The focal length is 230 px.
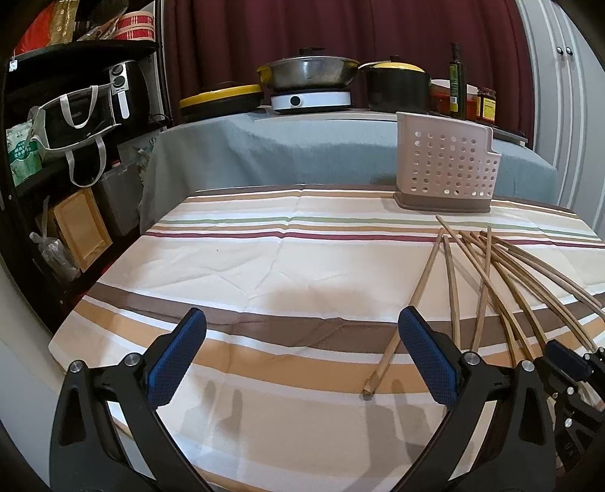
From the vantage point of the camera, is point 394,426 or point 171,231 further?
point 171,231

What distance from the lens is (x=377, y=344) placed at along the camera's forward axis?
158 mm

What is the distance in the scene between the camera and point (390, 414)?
4.38 inches

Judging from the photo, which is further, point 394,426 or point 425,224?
point 425,224

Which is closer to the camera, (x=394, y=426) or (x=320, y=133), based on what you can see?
(x=394, y=426)

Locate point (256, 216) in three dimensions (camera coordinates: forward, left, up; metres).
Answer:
(0.355, 0.071, 0.044)

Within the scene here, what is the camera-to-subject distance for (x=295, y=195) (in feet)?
1.339

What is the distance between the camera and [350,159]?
51.7 cm

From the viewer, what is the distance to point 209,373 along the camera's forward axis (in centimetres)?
14.5

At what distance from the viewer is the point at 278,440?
10.4cm

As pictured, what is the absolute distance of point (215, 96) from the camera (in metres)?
0.548

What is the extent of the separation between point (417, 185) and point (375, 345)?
0.845 feet

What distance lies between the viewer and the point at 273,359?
156mm

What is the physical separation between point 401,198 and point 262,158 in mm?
364

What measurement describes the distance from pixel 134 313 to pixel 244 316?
0.429 ft

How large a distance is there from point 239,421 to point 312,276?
0.151 metres

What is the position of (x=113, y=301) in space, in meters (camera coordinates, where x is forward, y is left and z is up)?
(0.210, 0.232, -0.070)

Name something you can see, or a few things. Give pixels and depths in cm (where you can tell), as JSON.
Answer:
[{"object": "holder", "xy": [445, 167], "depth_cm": 28.6}, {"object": "chopsticks", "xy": [487, 273], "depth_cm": 19.7}, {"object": "grey-covered counter", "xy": [265, 151], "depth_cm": 54.7}, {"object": "dark shelf", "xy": [79, 52]}]
